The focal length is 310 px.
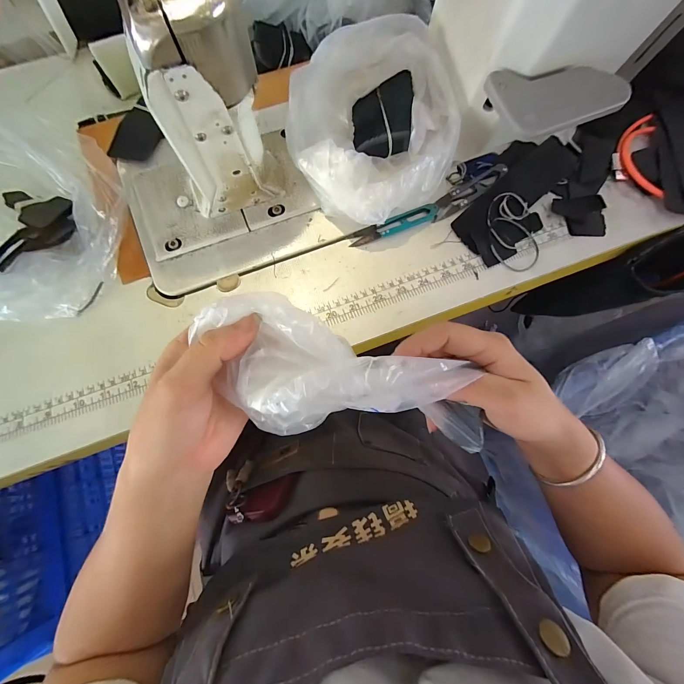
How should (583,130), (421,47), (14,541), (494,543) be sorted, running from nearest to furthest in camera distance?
(494,543) < (421,47) < (583,130) < (14,541)

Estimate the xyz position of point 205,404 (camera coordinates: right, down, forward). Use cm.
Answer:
(-7.5, 3.5, 17.3)

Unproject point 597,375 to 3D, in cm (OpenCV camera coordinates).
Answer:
(36.5, 4.8, 44.5)

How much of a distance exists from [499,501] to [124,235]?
779 millimetres

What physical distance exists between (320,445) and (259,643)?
0.202 m

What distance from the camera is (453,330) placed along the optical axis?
193 mm

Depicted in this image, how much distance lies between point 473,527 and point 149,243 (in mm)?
397

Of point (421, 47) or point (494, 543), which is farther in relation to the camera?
point (421, 47)

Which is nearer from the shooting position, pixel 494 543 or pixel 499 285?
pixel 494 543

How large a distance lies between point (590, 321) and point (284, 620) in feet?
2.976

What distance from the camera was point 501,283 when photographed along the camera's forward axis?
0.324 m

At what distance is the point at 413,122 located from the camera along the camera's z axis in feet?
1.049

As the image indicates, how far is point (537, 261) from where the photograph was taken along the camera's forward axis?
0.329m

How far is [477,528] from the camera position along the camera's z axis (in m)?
0.234

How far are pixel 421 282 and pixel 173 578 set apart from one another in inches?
12.92

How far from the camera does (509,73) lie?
268 mm

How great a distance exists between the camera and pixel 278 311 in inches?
6.71

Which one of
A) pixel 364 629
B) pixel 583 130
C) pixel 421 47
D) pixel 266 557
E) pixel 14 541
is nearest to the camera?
pixel 364 629

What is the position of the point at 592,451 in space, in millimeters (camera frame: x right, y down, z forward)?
(182, 80, 228)

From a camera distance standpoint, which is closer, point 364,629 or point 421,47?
point 364,629

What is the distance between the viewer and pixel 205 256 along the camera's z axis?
13.06 inches

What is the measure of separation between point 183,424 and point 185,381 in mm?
23

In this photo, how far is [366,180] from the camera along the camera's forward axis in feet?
0.998
